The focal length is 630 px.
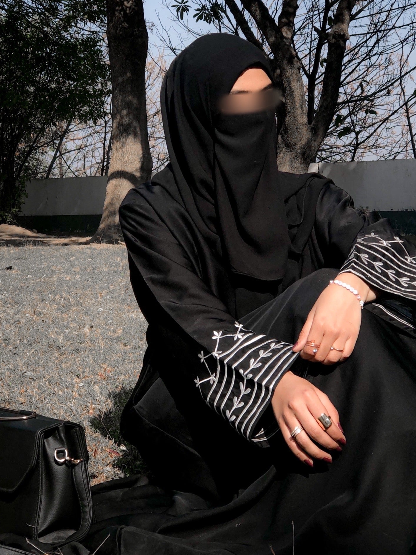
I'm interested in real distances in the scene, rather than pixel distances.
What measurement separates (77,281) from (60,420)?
4.55 metres

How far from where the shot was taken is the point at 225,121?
174cm

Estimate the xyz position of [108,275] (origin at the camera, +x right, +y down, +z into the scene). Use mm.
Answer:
(-1023, -23, 6456)

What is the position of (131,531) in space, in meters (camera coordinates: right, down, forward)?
(-0.18, 0.60, 1.50)

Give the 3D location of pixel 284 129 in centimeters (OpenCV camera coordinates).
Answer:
(105, -203, 849)

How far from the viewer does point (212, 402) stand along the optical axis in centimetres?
155

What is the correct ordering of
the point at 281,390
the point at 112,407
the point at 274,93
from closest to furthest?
the point at 281,390
the point at 274,93
the point at 112,407

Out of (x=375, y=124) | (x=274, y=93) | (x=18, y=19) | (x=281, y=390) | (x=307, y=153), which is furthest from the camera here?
(x=375, y=124)

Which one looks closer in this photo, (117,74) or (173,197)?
(173,197)

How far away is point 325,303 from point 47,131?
49.9ft

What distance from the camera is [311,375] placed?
4.90 ft

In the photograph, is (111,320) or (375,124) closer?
(111,320)

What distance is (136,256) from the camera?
1736mm

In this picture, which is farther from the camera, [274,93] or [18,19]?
[18,19]

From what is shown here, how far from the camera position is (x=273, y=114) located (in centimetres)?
176

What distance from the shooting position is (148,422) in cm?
181

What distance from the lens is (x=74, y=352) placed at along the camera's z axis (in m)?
3.86

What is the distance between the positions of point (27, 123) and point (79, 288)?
8.40 metres

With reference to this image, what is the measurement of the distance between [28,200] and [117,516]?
15068 mm

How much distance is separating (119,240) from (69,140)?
10.6 metres

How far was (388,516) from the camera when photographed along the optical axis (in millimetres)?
1315

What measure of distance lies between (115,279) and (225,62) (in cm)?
466

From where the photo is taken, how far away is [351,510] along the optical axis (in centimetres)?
133
